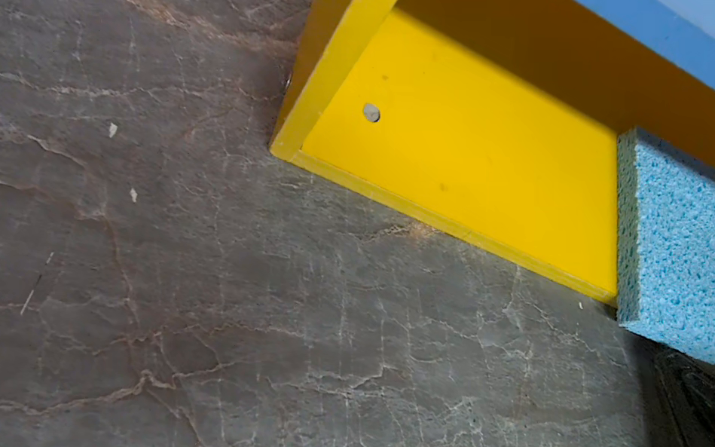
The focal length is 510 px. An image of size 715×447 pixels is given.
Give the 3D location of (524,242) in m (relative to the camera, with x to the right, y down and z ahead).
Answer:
(0.089, 0.011, 0.285)

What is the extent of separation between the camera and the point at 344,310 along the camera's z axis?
23.7 centimetres

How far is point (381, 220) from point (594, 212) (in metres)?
0.138

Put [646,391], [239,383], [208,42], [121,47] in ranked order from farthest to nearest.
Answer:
[646,391] > [208,42] > [121,47] > [239,383]

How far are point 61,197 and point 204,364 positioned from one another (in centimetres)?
8.6

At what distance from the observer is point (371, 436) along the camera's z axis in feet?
0.731

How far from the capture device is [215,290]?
213 mm

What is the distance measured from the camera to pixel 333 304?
235 mm

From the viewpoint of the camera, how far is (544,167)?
1.013 ft

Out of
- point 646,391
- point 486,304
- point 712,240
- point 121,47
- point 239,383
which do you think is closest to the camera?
point 239,383

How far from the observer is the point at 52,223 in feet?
0.634

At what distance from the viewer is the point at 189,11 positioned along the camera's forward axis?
253 mm

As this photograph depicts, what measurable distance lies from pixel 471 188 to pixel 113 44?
7.39 inches

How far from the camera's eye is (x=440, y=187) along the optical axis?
0.889 feet

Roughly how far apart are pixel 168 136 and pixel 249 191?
0.042 metres

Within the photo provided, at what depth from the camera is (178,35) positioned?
24.6 centimetres

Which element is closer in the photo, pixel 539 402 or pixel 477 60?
pixel 539 402

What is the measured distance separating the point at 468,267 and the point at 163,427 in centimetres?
16.9

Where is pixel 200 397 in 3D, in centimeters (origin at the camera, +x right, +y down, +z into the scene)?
(-6.4, 6.6, 19.6)

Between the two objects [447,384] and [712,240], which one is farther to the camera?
[712,240]

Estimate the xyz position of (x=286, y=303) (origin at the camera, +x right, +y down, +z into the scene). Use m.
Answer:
(-0.033, 0.034, 0.226)

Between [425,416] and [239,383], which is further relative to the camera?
[425,416]

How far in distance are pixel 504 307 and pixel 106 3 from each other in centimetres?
24.3
